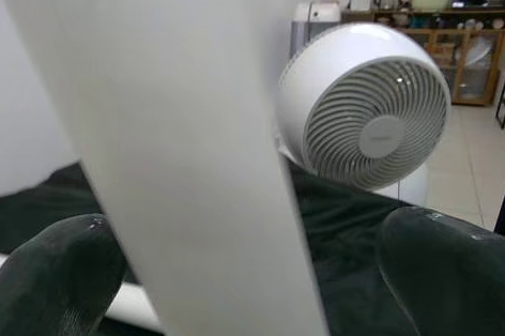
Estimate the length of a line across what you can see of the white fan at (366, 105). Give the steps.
Actual size ≈ 27.2 cm
Edge pixels: (280, 82), (444, 126)
Size in pixels = √((444 - 280)² + (126 - 82)²) = 170 px
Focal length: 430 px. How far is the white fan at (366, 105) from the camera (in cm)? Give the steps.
Depth = focal length · actual size / size in pixels = 430 · 27.2 / 170 = 68.8 cm
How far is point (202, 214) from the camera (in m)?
0.074
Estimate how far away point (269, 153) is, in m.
0.076
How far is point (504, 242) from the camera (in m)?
0.073
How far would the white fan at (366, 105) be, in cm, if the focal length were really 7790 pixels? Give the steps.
Depth = focal length · actual size / size in pixels = 7790 · 27.2 / 170 = 1246.4 cm
